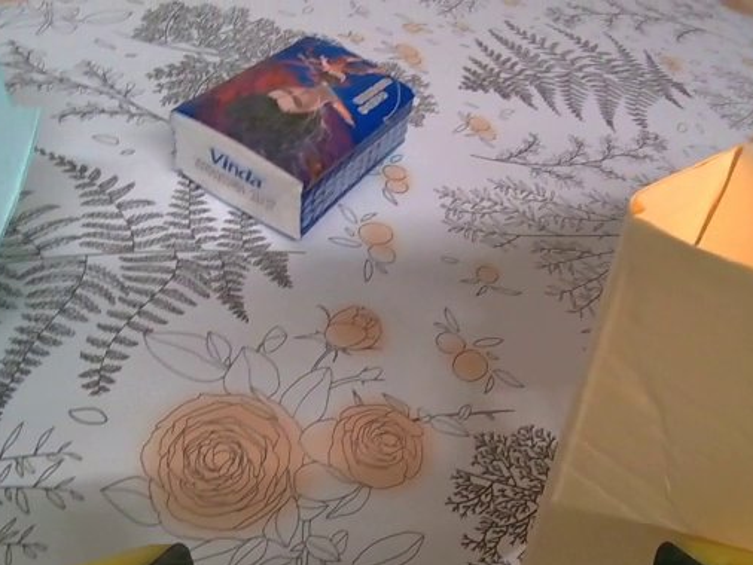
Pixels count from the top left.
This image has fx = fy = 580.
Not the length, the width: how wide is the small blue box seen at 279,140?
53 mm.
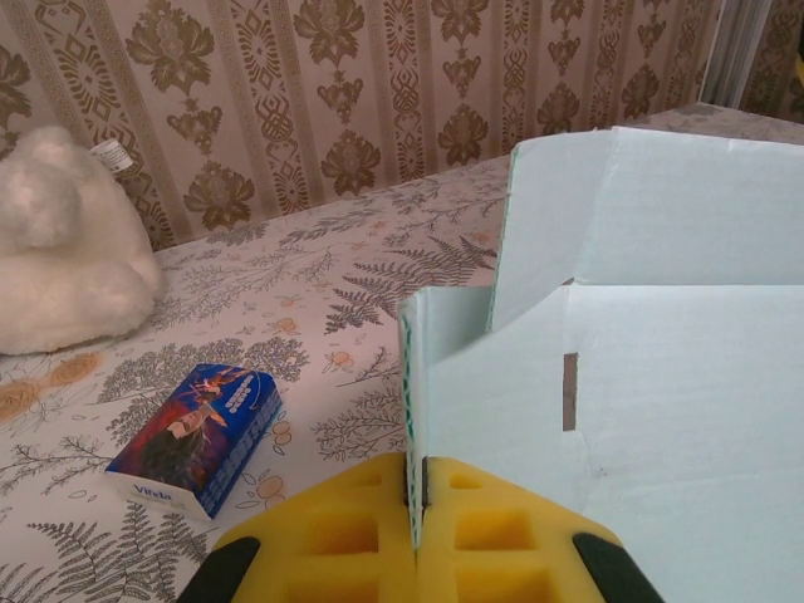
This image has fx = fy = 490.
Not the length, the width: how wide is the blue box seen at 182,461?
53 mm.
